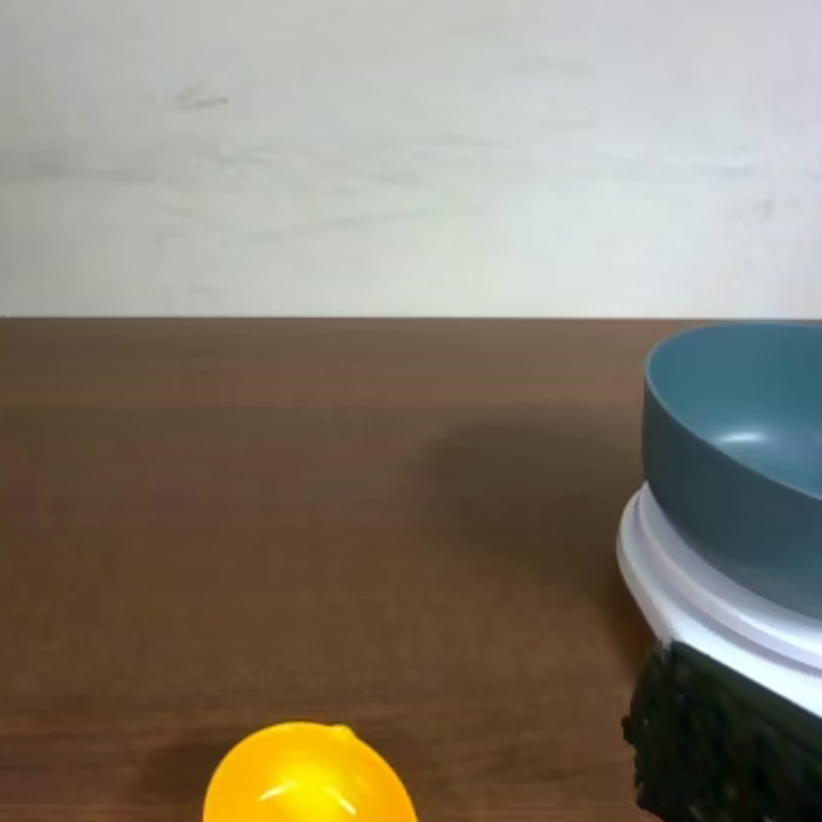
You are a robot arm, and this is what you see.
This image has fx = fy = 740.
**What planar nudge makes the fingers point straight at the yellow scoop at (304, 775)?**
1 mm to the right / 140 mm down.

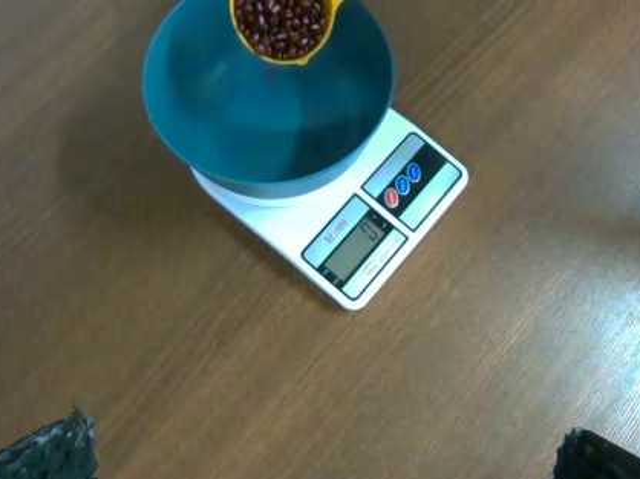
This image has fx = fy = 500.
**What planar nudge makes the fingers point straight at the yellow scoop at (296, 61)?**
23 mm to the left / 56 mm up.

